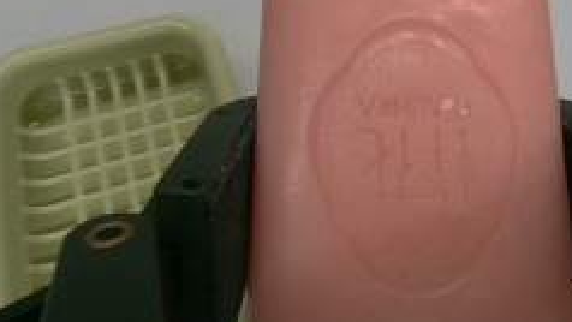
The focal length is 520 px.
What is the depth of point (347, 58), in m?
0.082
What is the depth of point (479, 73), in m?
0.083
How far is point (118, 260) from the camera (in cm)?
6.1
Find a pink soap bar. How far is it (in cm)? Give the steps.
Pixel: (412, 287)
Opposite edges: (255, 171), (563, 171)
Span in pixels = 563 − 255 = 308 px
Physical span ≈ 4.8 cm
Depth = focal length × physical span ÷ span in pixels = 520 × 4.8 ÷ 308 = 8.1 cm
